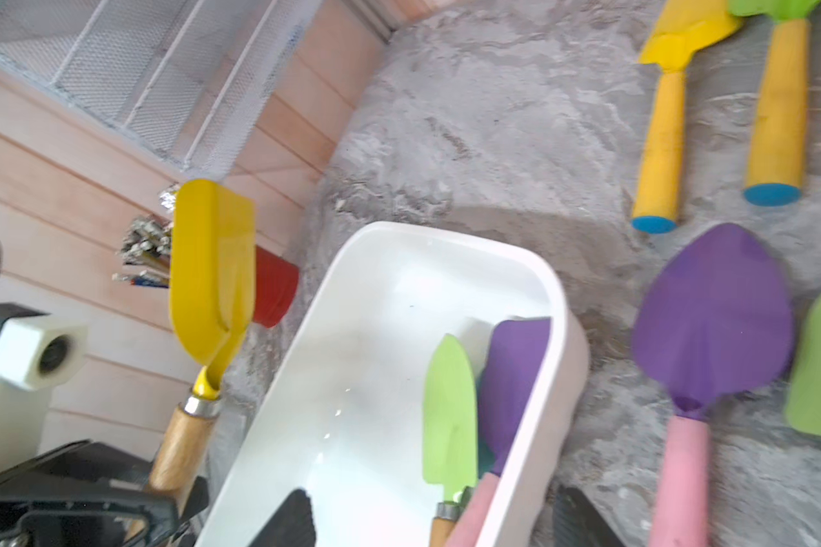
With col = 1 - int(2 * x / width), which index would the yellow-bladed wooden-handled shovel at <692, 24> get, column 0 or column 1?
a. column 0
b. column 1
a. column 0
Which of right or left would make the claim 'the yellow-bladed wooden-handled shovel at <692, 24> isn't on the gripper's ___' a lie, judging by the camera view?
a. right
b. left
a. right
